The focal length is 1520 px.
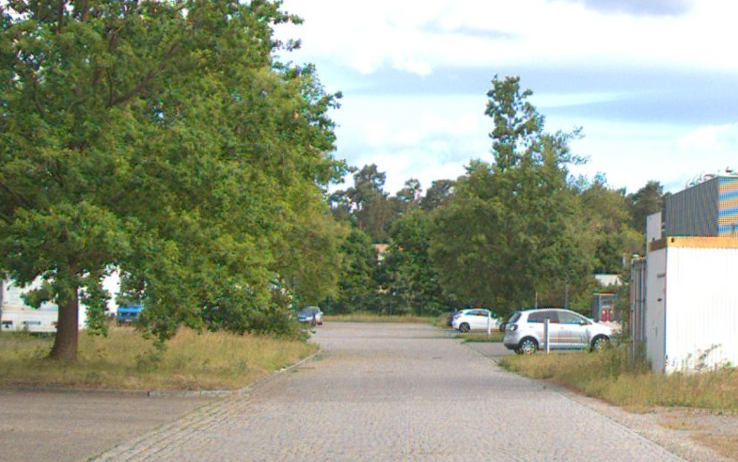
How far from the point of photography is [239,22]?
28575 millimetres

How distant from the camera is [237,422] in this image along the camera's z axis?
21.4 m

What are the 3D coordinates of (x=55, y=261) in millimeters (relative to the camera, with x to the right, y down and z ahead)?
(-5221, 498, 25893)

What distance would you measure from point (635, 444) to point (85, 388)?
43.2 ft

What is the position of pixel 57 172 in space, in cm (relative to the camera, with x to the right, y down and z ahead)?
(-599, -105, 3001)

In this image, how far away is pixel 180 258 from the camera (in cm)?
2770

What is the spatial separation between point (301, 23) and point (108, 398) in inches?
336

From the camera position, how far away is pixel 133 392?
27.4 metres

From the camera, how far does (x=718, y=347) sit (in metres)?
27.9

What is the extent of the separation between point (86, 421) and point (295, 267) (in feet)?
108

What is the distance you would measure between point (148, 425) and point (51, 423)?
48.2 inches

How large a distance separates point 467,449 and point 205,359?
19.6m

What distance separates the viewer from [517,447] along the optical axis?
17017 mm

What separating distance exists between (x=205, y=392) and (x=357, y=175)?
4.91 meters

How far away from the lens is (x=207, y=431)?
19.8m

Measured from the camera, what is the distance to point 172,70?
32.2 metres

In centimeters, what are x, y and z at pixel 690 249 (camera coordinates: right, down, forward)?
(600, 33, 2804)

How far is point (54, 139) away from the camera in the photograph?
26982 mm
